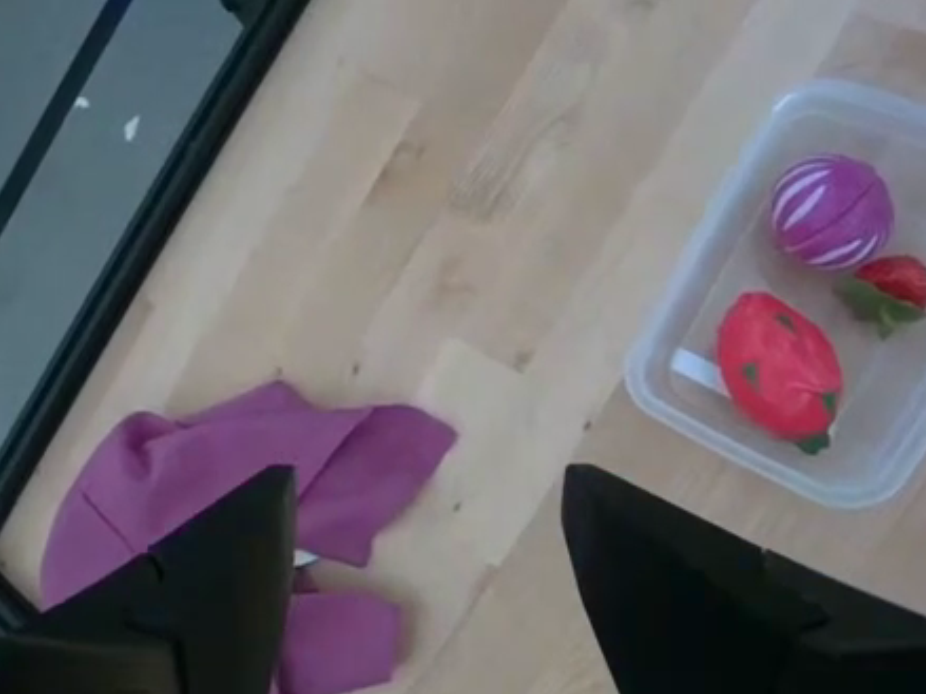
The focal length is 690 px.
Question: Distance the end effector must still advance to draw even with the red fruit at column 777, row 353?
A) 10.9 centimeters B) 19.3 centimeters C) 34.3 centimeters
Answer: B

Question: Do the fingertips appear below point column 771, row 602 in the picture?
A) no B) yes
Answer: A

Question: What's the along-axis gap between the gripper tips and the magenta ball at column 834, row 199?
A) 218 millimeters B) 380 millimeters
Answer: A

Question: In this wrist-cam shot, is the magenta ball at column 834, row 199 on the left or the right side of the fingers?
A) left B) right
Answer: B

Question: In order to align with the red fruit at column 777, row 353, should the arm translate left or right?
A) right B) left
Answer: A

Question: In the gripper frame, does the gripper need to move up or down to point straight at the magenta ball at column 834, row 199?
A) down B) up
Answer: B

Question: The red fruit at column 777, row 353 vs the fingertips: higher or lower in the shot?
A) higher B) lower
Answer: A

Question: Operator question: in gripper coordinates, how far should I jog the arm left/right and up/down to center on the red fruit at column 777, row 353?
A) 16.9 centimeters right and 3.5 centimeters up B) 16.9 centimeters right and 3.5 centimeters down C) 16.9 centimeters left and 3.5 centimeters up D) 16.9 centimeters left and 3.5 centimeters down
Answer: B

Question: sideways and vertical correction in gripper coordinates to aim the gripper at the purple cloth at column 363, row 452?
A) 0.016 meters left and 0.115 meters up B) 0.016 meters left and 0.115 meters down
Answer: B

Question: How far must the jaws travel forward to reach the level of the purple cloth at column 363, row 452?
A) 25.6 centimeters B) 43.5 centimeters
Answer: A

